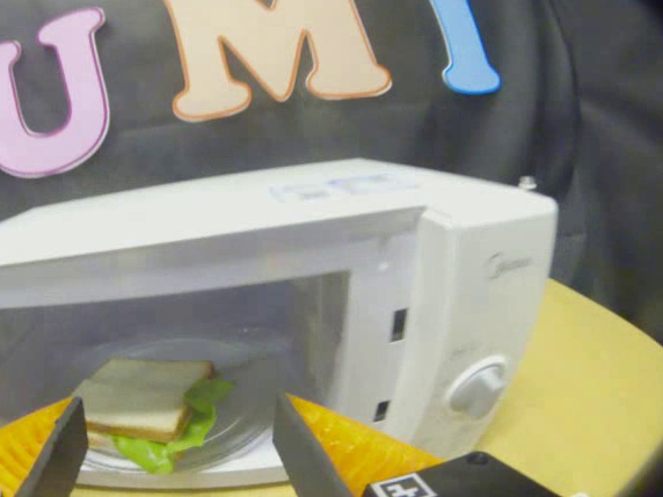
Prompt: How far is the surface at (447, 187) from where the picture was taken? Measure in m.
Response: 0.254

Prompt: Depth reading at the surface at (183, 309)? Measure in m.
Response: 0.413

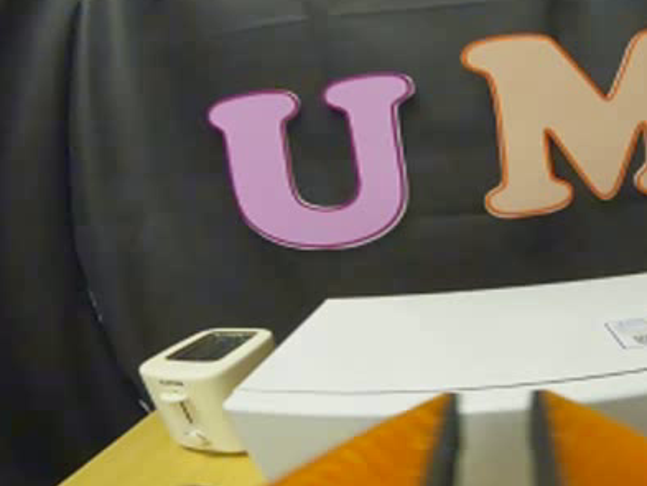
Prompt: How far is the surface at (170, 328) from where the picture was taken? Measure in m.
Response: 0.829

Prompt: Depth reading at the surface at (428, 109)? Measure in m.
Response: 0.668

